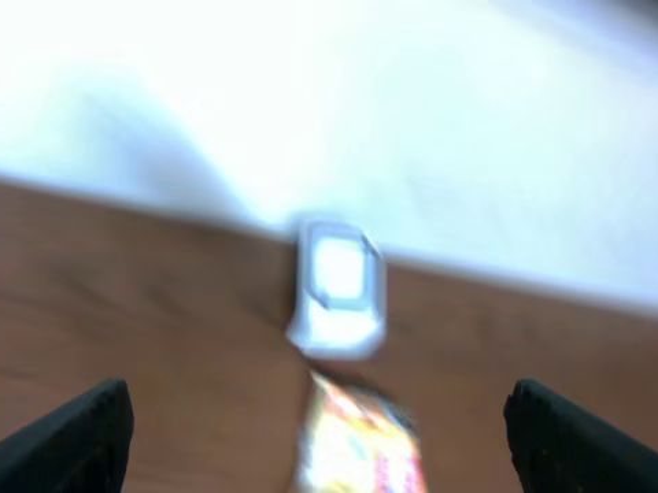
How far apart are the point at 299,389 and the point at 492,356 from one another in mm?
292

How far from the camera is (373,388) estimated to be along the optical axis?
1.707 ft

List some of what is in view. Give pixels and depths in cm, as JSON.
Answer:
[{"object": "bag", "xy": [363, 441], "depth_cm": 44.2}, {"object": "scanner", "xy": [339, 282], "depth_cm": 49.4}]

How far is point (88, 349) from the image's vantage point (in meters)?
0.417

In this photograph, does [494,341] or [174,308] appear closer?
[174,308]

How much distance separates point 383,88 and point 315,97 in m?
0.060

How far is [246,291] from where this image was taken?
518 mm

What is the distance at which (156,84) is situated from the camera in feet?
1.229

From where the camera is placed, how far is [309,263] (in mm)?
482

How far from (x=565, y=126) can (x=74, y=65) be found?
44.8 cm

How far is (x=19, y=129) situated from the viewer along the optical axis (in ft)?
1.331

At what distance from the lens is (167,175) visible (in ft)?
1.536

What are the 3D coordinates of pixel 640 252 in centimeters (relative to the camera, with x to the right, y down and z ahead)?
(44.9, 0.9, 64.9)

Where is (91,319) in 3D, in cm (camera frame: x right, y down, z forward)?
(-23.6, 7.3, 43.3)

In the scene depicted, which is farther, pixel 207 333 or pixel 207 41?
pixel 207 333

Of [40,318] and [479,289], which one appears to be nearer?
[40,318]

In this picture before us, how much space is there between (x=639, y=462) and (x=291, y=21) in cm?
35.3

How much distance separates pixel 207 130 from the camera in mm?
420
